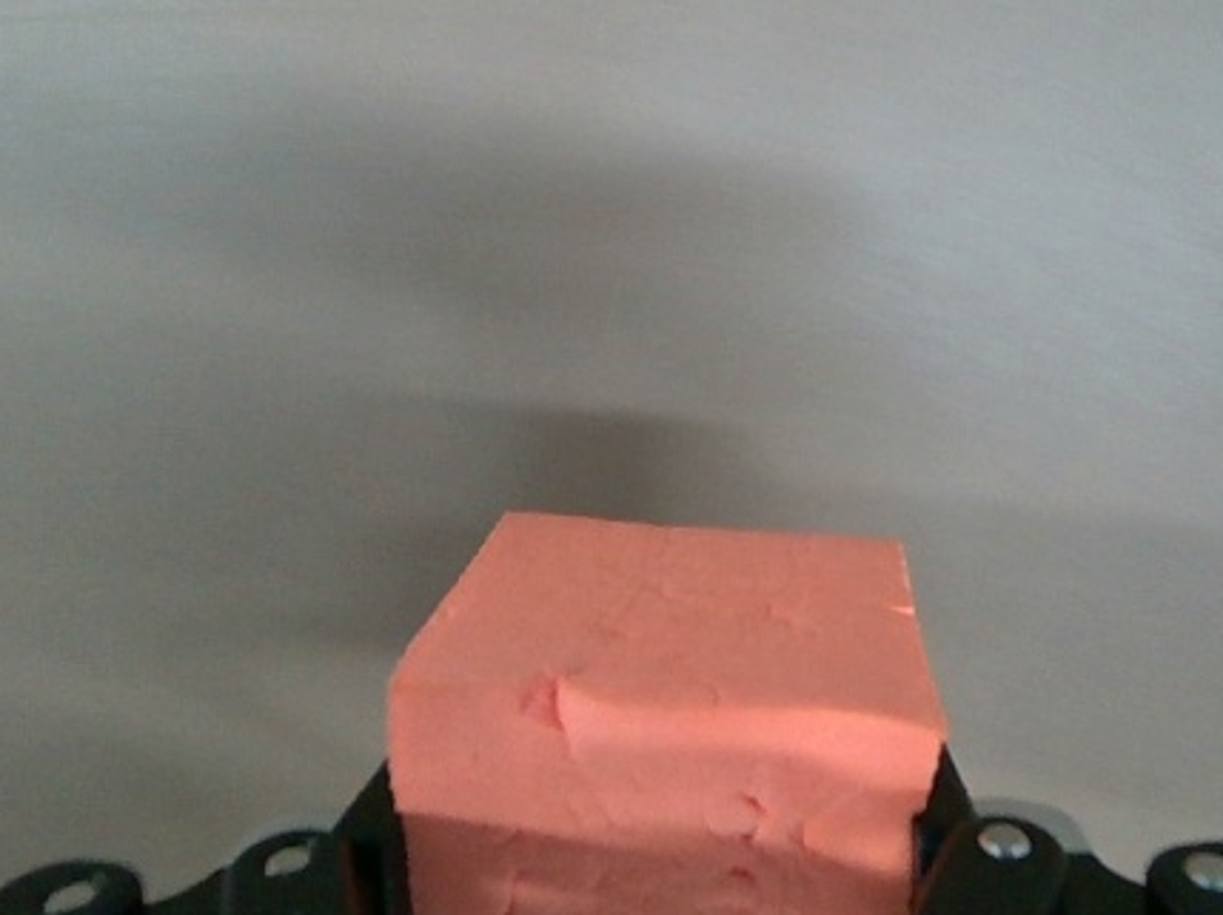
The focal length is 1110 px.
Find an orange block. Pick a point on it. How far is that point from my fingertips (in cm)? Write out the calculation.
Where the fingertips would meet: pixel (678, 739), depth ≈ 16.4 cm
Orange block: pixel (665, 733), depth ≈ 11.9 cm
Ahead = object depth - fingertip depth = 11.9 - 16.4 = -4.5 cm
Right of the fingertips ≈ 0.2 cm
Down from the fingertips ≈ -1.7 cm
Straight-line distance = √(ahead² + right² + down²) = √((-4.5)² + 0.2² + (-1.7)²) = 4.8 cm
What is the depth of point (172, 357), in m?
0.259
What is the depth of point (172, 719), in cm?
27.0
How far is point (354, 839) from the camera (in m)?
0.120
